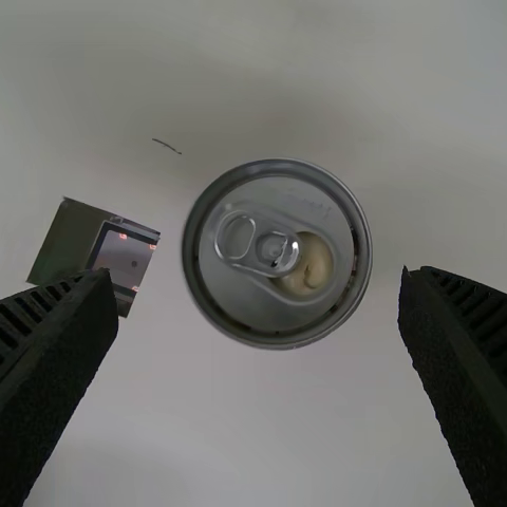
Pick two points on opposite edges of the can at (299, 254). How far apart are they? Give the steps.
Actual size ≈ 12.1 cm
Opposite edges: (182, 254), (371, 254)
Size in the image = 371 − 182 = 189 px
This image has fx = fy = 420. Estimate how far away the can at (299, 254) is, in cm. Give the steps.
Depth = focal length × actual size / size in the image = 420 × 12.1 / 189 = 26.9 cm
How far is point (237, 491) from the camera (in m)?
0.25
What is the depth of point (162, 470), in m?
0.25
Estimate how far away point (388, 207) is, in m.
0.27
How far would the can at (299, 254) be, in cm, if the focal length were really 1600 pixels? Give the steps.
Depth = focal length × actual size / size in the image = 1600 × 12.1 / 189 = 102.4 cm
